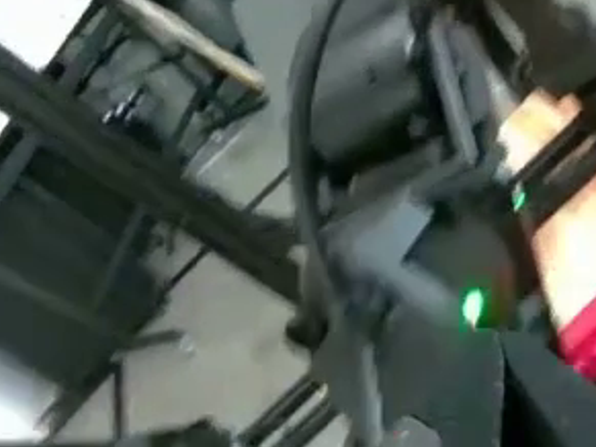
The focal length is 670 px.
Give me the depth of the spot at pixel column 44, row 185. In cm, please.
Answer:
281.1 centimetres.
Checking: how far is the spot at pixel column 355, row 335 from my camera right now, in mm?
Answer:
206 millimetres.
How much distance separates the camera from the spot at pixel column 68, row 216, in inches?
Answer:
111.8 inches.
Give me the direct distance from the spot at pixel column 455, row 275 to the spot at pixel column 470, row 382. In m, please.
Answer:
0.129 metres.
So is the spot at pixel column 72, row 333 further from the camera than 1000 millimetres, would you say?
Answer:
Yes.
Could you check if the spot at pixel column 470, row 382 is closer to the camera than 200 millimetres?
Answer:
Yes.
